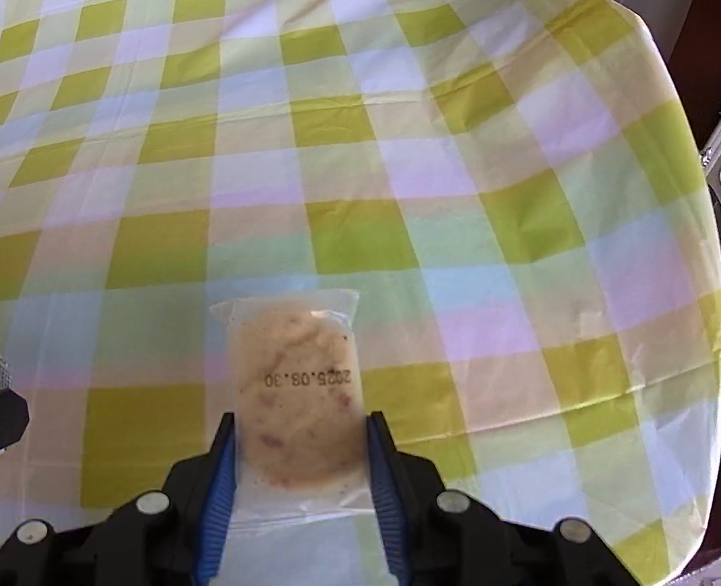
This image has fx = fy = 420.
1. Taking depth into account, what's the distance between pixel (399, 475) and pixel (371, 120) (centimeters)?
The distance separating pixel (399, 475) and pixel (371, 120) is roughly 26.3 centimetres.
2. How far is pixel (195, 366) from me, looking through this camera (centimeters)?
The estimated depth of pixel (195, 366) from the camera is 17.1 centimetres.
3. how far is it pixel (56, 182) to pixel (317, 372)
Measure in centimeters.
The 3D distance between pixel (56, 182) and pixel (317, 372) comes to 25.3 centimetres.
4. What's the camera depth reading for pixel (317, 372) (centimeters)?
From the viewpoint of this photo, pixel (317, 372) is 11.7 centimetres away.
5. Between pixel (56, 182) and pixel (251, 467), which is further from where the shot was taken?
Given pixel (251, 467) and pixel (56, 182), the farther one from the lens is pixel (56, 182).
